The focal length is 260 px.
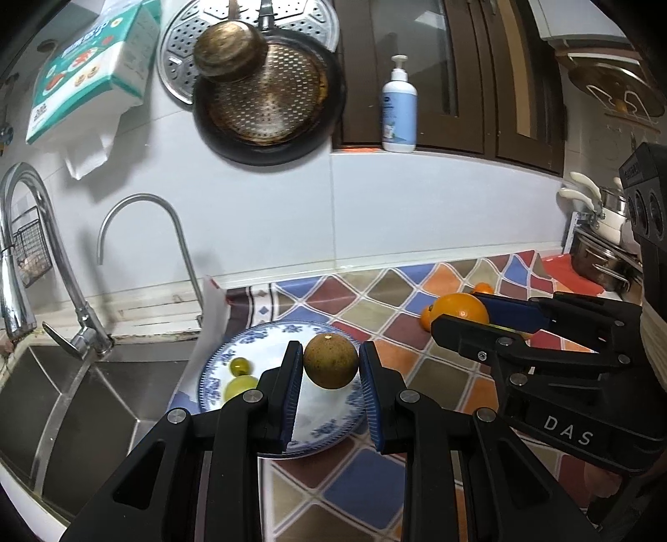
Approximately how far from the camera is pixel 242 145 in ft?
1.02

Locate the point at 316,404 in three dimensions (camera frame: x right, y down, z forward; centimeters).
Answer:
(-1.6, 13.7, 26.8)

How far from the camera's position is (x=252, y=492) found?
45 mm

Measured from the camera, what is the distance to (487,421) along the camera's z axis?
61 mm

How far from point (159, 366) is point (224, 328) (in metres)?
0.14

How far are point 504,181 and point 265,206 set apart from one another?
49.7 centimetres

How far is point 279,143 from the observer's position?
31.9cm

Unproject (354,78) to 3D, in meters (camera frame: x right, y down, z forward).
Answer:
(0.044, -0.379, 0.362)

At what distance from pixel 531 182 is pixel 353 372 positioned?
64.5 centimetres

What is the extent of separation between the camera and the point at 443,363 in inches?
12.25

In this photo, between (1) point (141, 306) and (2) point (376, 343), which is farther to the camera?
(1) point (141, 306)

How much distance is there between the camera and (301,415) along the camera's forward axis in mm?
256

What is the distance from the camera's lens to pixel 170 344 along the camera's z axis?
1.263 feet

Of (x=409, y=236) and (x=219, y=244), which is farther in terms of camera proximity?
(x=409, y=236)

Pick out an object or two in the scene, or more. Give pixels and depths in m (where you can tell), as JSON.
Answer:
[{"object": "steel sink", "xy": [84, 400]}, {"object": "brown round fruit", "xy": [331, 360], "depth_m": 0.116}, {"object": "blue-and-white plate", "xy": [267, 333], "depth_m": 0.372}, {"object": "orange", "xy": [458, 308], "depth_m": 0.140}]

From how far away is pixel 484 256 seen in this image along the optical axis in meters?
0.50

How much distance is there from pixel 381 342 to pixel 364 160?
28.7 centimetres

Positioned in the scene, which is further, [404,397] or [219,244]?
[219,244]
